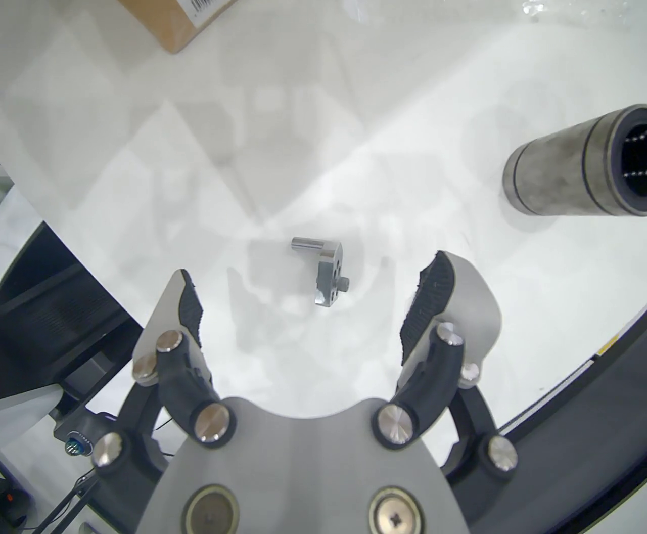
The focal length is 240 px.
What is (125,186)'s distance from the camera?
0.178 metres

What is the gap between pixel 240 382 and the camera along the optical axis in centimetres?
20.0

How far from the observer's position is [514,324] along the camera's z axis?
17.3 centimetres

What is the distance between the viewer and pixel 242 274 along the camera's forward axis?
184 mm

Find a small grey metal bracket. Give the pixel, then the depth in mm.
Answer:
(328,271), 152 mm

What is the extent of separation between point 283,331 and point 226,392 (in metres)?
0.076

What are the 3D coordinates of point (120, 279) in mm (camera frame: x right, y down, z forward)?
(-155, 15, 190)

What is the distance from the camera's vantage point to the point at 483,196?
0.159 meters

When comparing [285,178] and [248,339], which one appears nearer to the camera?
[285,178]

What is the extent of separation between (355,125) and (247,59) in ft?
0.283

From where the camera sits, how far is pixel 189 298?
10.3 centimetres

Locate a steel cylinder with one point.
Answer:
[576,169]

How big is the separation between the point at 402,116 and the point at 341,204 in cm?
7.2

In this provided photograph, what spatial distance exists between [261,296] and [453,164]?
0.553 ft

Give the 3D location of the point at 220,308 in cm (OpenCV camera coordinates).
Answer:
(-7.3, 3.7, 19.0)

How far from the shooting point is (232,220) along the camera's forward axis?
0.177 meters

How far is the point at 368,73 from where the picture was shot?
0.152 meters

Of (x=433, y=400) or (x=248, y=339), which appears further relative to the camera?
(x=248, y=339)
